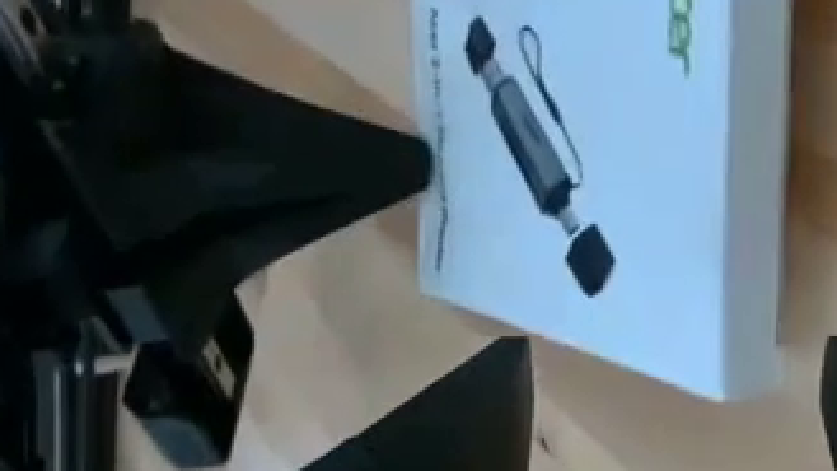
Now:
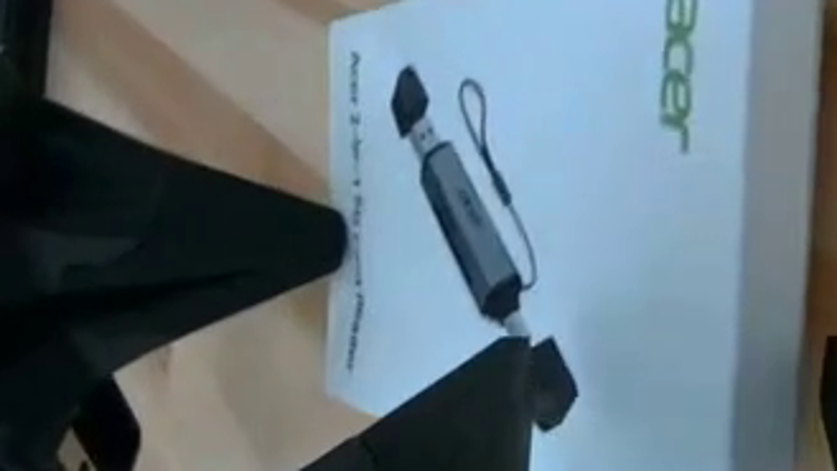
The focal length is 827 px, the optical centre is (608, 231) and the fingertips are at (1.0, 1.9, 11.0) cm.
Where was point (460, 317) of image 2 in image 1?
[525, 215]
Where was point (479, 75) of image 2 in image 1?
[534, 22]
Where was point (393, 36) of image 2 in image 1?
out of view
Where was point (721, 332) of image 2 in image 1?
[716, 209]
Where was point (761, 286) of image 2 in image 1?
[744, 173]
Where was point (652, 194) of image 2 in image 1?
[665, 109]
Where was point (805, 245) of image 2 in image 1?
[783, 141]
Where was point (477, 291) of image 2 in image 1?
[537, 193]
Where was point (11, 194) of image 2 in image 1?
[172, 137]
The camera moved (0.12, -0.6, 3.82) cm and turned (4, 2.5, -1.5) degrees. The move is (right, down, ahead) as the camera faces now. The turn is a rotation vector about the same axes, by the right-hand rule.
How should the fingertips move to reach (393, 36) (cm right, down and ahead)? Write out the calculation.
Same point in image 1: out of view, so can't triangulate
Estimated depth ≈ 16.8 cm
Right of the camera = (x - centre x) × depth / focal length = (393 - 608) × 16.8 / 827 = -4.4 cm
Down from the camera = (y - centre y) × depth / focal length = (36 - 231) × 16.8 / 827 = -4.0 cm
From the fingertips = (right, down, depth) - fingertips = (-4.4, -4.0, 16.8) - (1.0, 1.9, 11.0) = (-5.4, -5.9, 5.8) cm
Between the fingers? no
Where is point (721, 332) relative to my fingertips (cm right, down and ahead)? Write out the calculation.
Same point in image 1: (716, 209)
Lens distortion: small
Without the rotation = (716, 209) rotated by (-4, -2.5, 1.5) degrees = (679, 269)
Disparity in y = 269 - 332 = -63 px
Pixels from centre = 269 - 231 = 38 px
Depth = (focal length × move down - pixels from centre × move ahead) / disparity = (827 × (-0.6) - 38 × 3.82) / (-63) = (-496.2 - 145.16) / (-63) = -641.36 / (-63) = 10.2 cm
Right of the camera = (x - centre x) × depth / focal length = (721 - 608) × 10.2 / 827 = 1.4 cm
Down from the camera = (y - centre y) × depth / focal length = (332 - 231) × 10.2 / 827 = 1.2 cm
From the fingertips = (right, down, depth) - fingertips = (1.4, 1.2, 10.2) - (1.0, 1.9, 11.0) = (0.4, -0.7, -0.8) cm
Between the fingers? yes
